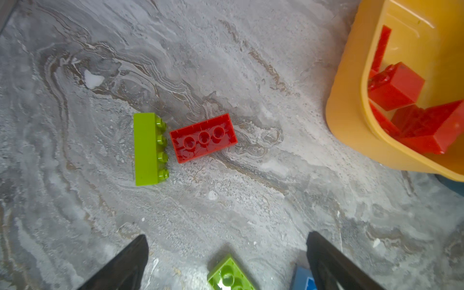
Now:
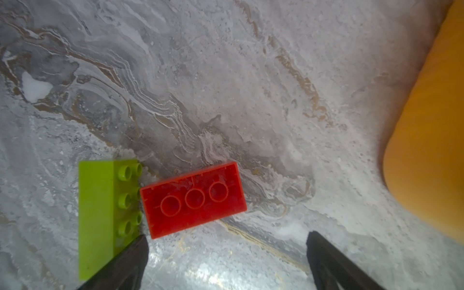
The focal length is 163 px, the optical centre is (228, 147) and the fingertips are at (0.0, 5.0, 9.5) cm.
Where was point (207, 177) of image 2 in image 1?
[210, 123]
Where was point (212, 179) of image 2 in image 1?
[214, 124]
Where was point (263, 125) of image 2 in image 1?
[244, 96]
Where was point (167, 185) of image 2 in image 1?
[186, 129]
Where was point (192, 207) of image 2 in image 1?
[203, 143]
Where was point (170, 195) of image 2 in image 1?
[188, 135]
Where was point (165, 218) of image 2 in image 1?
[185, 150]
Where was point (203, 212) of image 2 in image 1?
[209, 146]
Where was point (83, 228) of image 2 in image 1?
[137, 153]
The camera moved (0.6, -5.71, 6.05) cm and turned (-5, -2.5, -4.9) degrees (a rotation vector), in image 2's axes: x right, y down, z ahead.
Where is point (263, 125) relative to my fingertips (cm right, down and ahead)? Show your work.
In image 1: (244, 96)
Lens distortion: small
Without the rotation = (244, 96) rotated by (5, 2.5, 4.9) degrees = (257, 82)
Parallax in y = 82 - 125 = -43 px
Pixels from centre = 82 - 147 = -65 px
Depth = (focal length · move down - pixels from centre · move ahead) / parallax = (163 · (-5.71) - (-65) · 6.05) / (-43) = (-930.73 - (-393.25)) / (-43) = -537.48 / (-43) = 12.5 cm
Right of the camera = (x - centre x) · depth / focal length = (263 - 228) · 12.5 / 163 = 2.7 cm
Down from the camera = (y - centre y) · depth / focal length = (125 - 147) · 12.5 / 163 = -1.7 cm
Offset = (right, down, depth) - fingertips = (2.7, -1.7, 12.5) - (0.0, 5.0, 9.5) = (2.7, -6.7, 3.0) cm
If I closed now, would that point be between the fingertips? no
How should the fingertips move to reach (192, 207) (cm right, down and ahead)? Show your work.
In image 1: (203, 143)
Lens distortion: small
Without the rotation = (203, 143) rotated by (5, 2.5, 4.9) degrees = (211, 127)
Parallax in y = 127 - 207 = -80 px
Pixels from centre = 127 - 147 = -20 px
Depth = (focal length · move down - pixels from centre · move ahead) / parallax = (163 · (-5.71) - (-20) · 6.05) / (-80) = (-930.73 - (-121)) / (-80) = -809.73 / (-80) = 10.1 cm
Right of the camera ≈ -2.2 cm
Down from the camera ≈ 3.5 cm
Offset = (right, down, depth) - fingertips = (-2.2, 3.5, 10.1) - (0.0, 5.0, 9.5) = (-2.2, -1.5, 0.6) cm
If I closed now, would that point be between the fingertips? maybe
